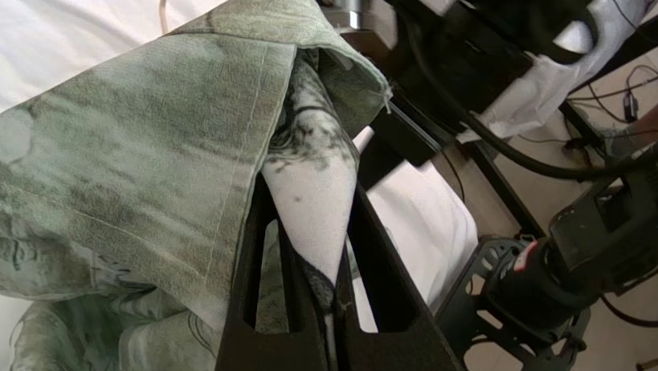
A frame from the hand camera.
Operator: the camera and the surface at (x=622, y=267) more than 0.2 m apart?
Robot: yes
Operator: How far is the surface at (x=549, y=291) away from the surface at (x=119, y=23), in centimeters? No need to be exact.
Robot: 54
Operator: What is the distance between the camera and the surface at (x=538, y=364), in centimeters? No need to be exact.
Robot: 62
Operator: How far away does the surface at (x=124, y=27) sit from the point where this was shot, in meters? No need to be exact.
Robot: 0.53
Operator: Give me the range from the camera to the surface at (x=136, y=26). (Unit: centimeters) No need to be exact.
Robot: 54
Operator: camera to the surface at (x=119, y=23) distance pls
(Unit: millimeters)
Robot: 530
